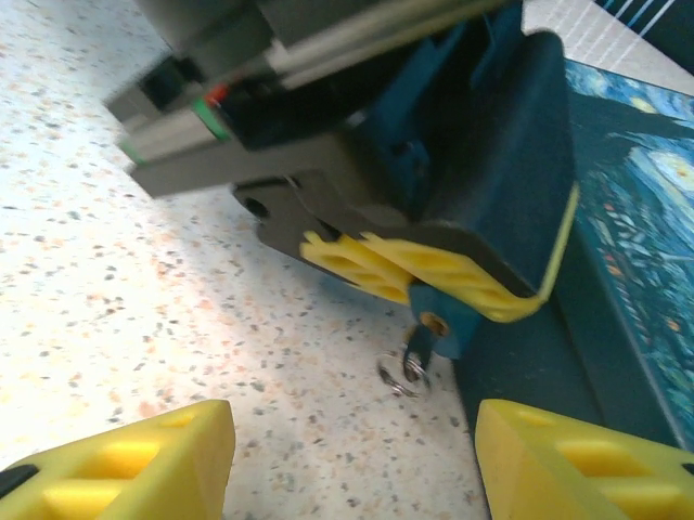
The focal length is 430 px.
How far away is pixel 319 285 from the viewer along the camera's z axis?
0.545 feet

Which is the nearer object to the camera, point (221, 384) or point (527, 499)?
point (527, 499)

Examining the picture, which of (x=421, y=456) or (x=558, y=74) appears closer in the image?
(x=558, y=74)

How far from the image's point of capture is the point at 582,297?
0.353ft

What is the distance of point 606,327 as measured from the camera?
101 mm

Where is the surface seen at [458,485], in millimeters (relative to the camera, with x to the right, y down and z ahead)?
(36, 73, 139)

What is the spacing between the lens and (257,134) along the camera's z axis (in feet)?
0.220

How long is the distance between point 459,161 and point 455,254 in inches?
0.61

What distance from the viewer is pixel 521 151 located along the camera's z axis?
75 millimetres

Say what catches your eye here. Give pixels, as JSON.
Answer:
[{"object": "small ring", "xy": [402, 375]}]

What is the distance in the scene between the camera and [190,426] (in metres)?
0.078

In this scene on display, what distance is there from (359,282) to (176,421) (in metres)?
0.055

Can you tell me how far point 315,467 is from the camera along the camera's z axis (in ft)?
0.423

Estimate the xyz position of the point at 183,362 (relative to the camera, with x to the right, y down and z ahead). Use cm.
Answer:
(-5.2, 3.1, 13.5)

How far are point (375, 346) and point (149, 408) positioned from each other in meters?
0.078

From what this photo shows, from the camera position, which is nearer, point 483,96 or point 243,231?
point 483,96

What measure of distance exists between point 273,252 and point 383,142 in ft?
0.387

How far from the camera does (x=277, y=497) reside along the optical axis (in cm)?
12.1
